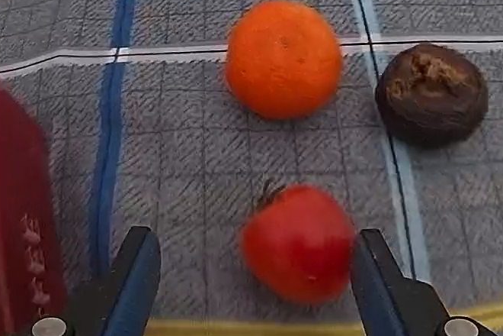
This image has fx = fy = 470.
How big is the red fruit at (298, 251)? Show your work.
Physical span ≈ 3.1 cm
Edges: (265, 285), (342, 208)
Span in the image = √((342 - 265)² + (285 - 208)²) = 109 px
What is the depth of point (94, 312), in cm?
7.9
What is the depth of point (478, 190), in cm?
15.1
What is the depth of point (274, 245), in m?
0.122
